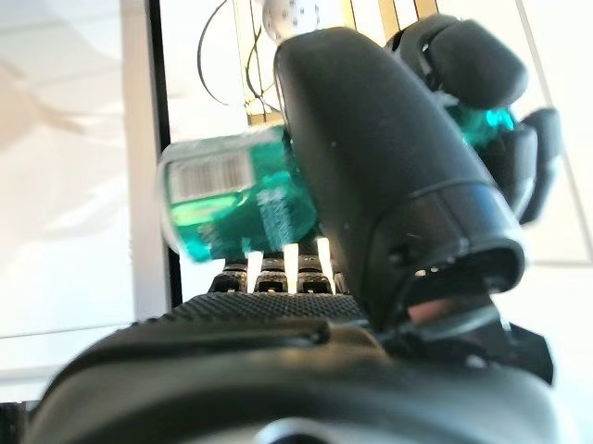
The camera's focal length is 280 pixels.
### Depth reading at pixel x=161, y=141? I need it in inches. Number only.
14.6

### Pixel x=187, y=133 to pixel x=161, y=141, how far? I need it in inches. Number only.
1.6

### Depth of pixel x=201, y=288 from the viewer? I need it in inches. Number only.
13.1

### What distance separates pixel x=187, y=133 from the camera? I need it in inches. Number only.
14.1

